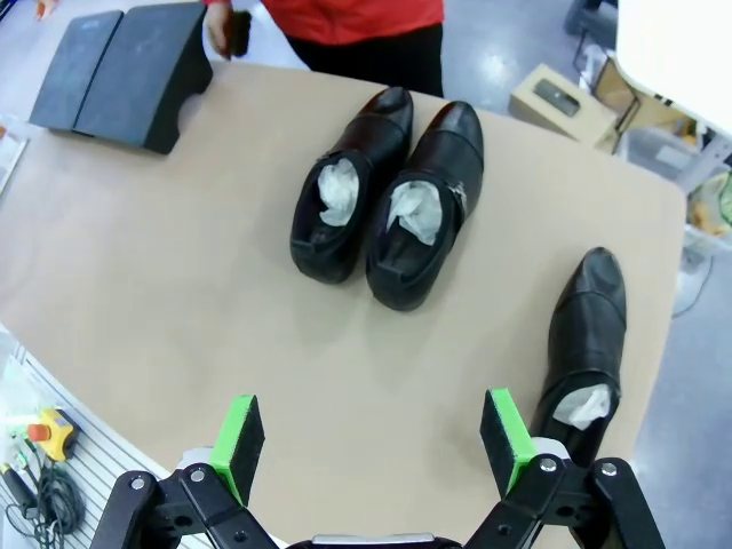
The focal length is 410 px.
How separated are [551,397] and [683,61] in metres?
0.646

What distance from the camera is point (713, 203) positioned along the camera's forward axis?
3.531ft

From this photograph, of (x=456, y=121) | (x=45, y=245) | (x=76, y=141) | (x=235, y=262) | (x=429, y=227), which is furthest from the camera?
(x=76, y=141)

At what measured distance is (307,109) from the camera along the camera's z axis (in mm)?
554

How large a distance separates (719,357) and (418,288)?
162.9cm

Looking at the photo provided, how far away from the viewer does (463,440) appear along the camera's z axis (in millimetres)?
415

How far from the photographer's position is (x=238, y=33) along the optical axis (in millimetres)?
602

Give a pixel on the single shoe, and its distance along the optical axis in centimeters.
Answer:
[587, 342], 35.7 centimeters

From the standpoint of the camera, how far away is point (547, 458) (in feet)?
0.307

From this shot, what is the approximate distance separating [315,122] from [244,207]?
15.3 cm

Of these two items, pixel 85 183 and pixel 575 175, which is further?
pixel 85 183

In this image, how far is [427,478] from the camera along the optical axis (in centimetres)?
41.1

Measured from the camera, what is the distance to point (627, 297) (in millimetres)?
419

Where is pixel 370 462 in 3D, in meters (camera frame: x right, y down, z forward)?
(0.004, 0.197, 0.425)

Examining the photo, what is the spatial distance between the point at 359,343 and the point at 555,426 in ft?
0.747

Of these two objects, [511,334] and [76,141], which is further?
[76,141]

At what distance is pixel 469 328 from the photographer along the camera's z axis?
1.457 ft

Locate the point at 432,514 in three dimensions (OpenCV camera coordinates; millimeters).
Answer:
(73, 252, 399)
